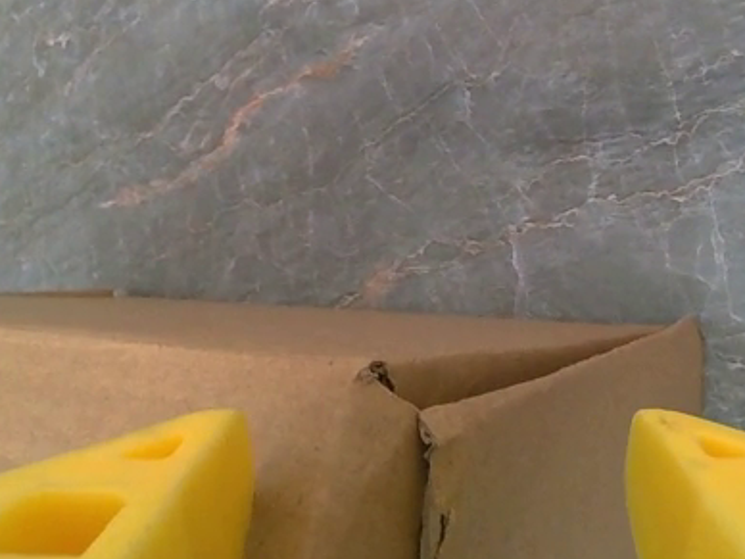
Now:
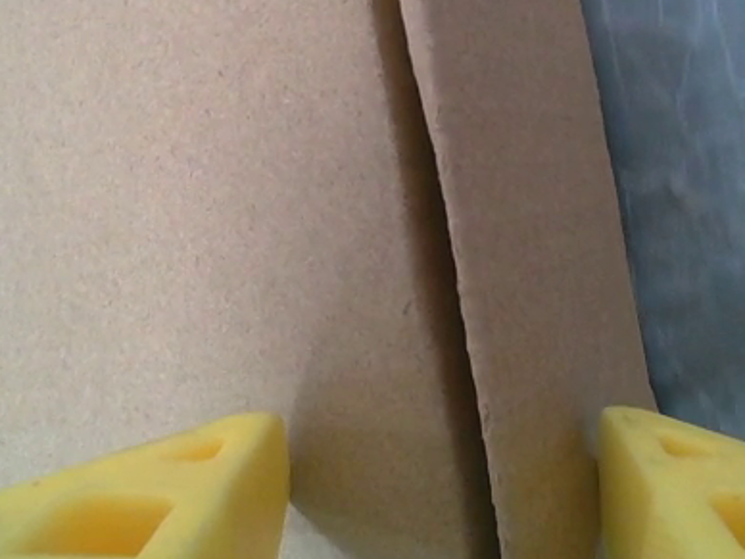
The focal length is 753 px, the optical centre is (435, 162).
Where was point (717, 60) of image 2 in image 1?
[723, 300]
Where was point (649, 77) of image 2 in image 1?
[687, 302]
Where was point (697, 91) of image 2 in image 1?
[712, 314]
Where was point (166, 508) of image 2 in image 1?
on the gripper
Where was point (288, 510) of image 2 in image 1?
moved
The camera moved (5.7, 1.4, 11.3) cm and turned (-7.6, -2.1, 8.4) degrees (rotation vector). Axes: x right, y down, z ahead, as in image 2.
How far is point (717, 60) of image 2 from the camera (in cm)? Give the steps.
Same point in image 1: (723, 300)
Lens distortion: small
With the camera's turn undone = (723, 300) rotated by (7.6, 2.1, -8.4) degrees = (761, 155)
Parallax in y = 155 - 60 = 95 px
Pixels from centre = 155 - 162 = -7 px
Depth = (focal length × move down - pixels from centre × move ahead) / parallax = (753 × 1.4 - (-7) × 11.3) / 95 = (1054.2 - (-79.1)) / 95 = 1133.3 / 95 = 11.9 cm
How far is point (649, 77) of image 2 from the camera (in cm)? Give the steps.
Same point in image 1: (687, 302)
Lens distortion: small
With the camera's turn undone = (687, 302) rotated by (7.6, 2.1, -8.4) degrees = (725, 162)
Parallax in y = 162 - 77 = 85 px
Pixels from centre = 162 - 162 = 0 px
Depth = (focal length × move down - pixels from centre × move ahead) / parallax = (753 × 1.4 - 0 × 11.3) / 85 = (1054.2 - 0) / 85 = 1054.2 / 85 = 12.4 cm
